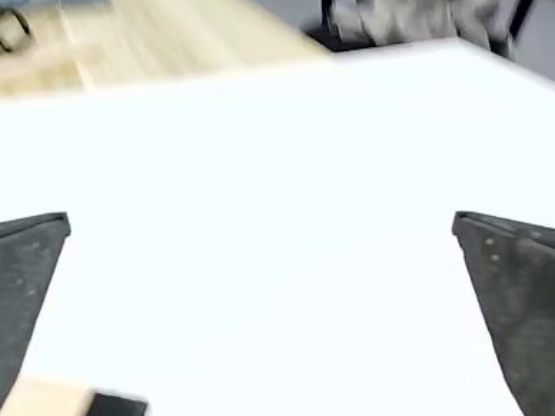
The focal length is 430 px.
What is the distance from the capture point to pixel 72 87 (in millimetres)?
415

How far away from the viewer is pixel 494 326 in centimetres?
8.6

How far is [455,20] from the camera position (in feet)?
3.387

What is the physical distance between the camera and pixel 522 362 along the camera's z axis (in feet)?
0.254

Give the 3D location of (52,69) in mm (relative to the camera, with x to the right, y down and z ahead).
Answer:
(-232, -143, 435)

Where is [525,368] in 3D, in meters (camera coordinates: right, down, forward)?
(0.042, 0.027, 0.077)

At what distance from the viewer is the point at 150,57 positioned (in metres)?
0.487

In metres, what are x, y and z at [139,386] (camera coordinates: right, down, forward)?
(-0.061, 0.079, 0.192)

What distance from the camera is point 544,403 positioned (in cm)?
7.3

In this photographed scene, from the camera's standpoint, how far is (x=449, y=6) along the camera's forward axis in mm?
1054

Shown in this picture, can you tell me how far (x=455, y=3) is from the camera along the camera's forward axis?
104.5cm

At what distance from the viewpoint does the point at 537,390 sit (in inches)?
2.91
